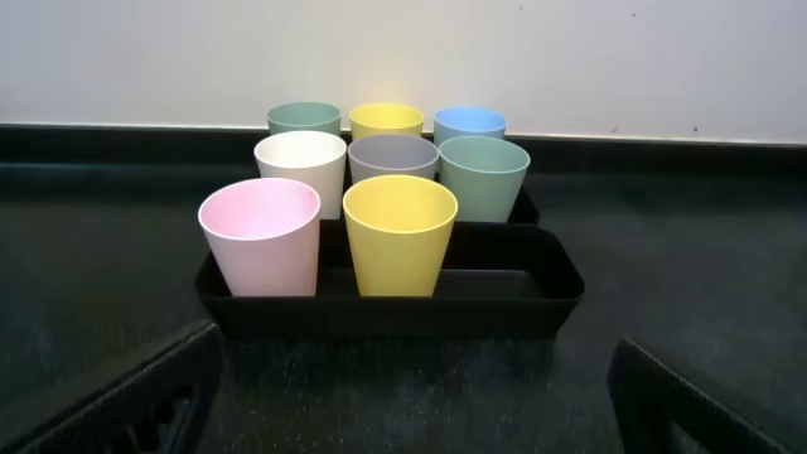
- the grey cup seen at x=396, y=153 or the pinkish cup seen at x=259, y=215 nearer camera: pinkish cup
- breadth of the yellow cup seen at x=399, y=206 (cm): 7
- width of the pinkish cup seen at x=259, y=215 (cm): 7
- point-to-point distance the yellow cup seen at x=399, y=206–the grey cup seen at x=396, y=153 (cm): 9
